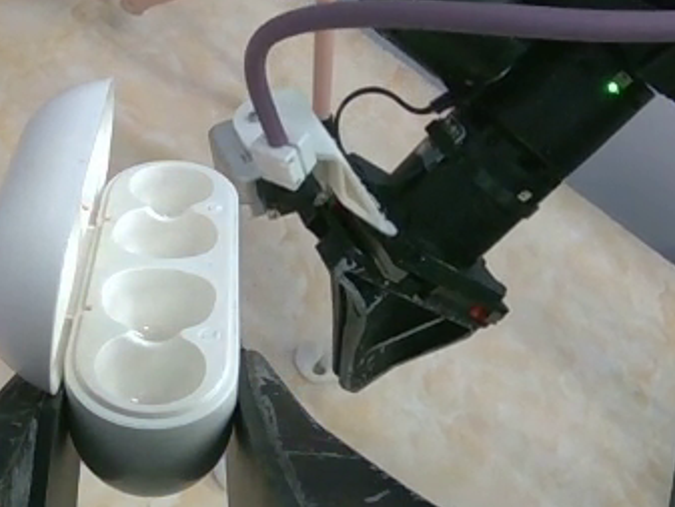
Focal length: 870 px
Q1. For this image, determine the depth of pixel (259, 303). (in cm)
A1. Estimated at 53 centimetres.

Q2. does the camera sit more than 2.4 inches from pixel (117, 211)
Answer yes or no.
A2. yes

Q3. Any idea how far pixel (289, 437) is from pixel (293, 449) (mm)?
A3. I'd say 4 millimetres.

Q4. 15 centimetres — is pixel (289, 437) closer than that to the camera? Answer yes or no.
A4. yes

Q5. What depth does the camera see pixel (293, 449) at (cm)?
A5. Looks like 10 centimetres.

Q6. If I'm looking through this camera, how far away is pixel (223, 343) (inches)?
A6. Its depth is about 5 inches.

